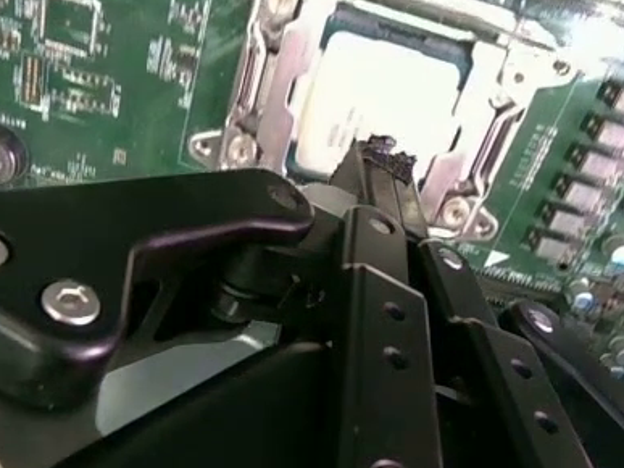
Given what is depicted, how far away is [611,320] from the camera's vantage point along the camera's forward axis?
0.225m

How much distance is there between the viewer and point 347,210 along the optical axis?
0.129 meters

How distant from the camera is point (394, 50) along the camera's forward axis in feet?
0.572

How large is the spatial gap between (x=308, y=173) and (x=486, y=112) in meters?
0.055

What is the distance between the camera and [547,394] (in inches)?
3.53

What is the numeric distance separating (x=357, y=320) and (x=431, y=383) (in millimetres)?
13

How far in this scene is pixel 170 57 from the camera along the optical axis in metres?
0.188

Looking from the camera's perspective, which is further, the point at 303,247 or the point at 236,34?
the point at 236,34

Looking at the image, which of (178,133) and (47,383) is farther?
(178,133)

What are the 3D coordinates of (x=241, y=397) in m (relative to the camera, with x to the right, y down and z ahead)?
(-0.009, 0.020, 0.078)

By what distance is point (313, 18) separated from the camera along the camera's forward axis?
17.2 cm

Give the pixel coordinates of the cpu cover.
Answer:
[508,79]

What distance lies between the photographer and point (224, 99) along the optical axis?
0.193 m

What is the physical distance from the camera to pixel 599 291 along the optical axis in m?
0.217

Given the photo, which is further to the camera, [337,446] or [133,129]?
[133,129]

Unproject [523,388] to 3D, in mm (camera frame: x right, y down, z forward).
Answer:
(29, 21, 88)

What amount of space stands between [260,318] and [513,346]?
0.139ft

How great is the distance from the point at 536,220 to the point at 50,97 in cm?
15.9
